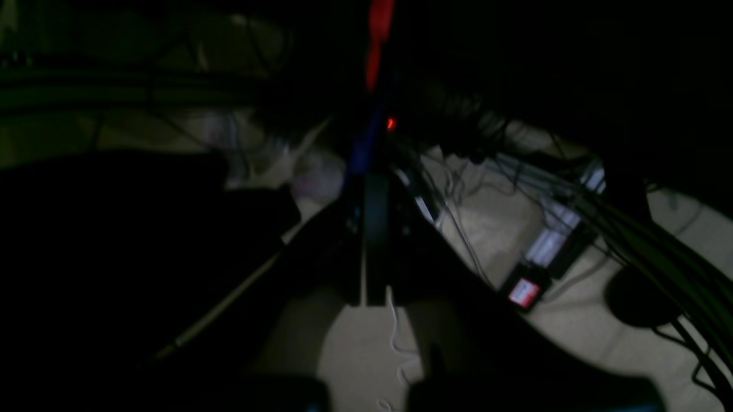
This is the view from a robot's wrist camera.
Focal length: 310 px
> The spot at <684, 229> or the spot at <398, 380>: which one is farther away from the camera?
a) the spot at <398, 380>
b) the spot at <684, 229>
a)
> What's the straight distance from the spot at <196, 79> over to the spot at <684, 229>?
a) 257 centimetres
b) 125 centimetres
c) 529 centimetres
b)
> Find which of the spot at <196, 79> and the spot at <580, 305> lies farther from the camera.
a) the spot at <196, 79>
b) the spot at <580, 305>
b)
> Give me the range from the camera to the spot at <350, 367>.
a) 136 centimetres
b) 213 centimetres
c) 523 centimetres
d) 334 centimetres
a)
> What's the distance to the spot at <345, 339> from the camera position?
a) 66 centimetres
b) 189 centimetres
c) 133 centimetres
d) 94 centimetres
c)
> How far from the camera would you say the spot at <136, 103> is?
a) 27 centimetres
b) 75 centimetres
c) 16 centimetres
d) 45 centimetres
d)
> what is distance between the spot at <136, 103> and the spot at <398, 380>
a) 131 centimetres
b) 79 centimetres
a)
